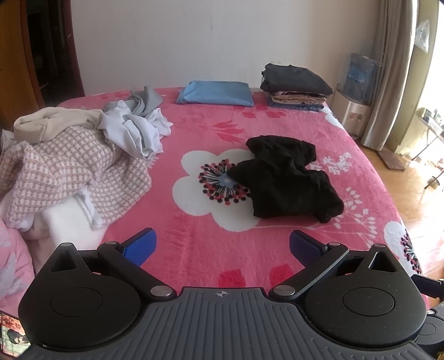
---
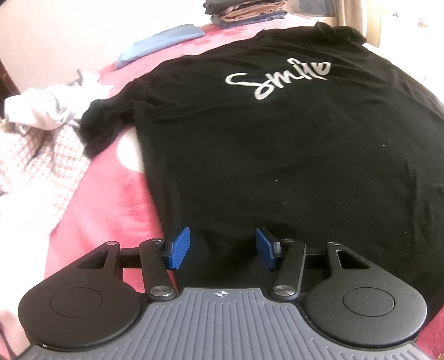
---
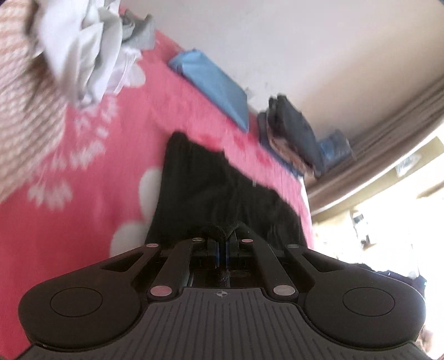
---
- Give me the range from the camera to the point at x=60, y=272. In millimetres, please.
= 143
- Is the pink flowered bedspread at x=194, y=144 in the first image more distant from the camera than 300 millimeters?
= Yes.
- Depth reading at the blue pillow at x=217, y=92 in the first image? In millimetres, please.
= 785
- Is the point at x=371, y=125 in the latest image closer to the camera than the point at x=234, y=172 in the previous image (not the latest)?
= No.
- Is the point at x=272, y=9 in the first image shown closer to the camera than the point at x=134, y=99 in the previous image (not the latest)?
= No.
